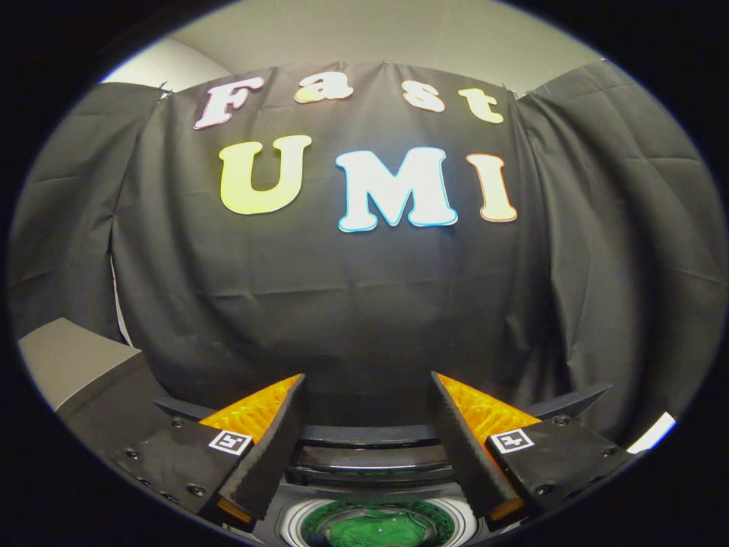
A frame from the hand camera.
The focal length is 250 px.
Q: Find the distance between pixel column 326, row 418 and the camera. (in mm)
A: 711 millimetres
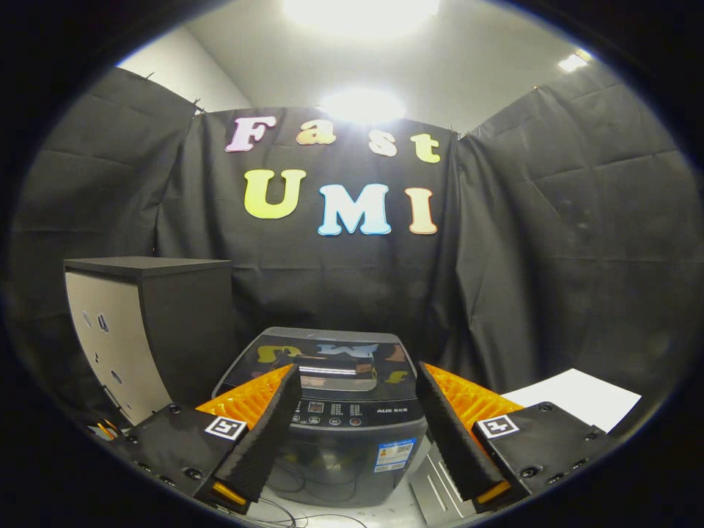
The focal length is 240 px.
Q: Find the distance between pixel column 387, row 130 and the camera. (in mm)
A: 1240 millimetres
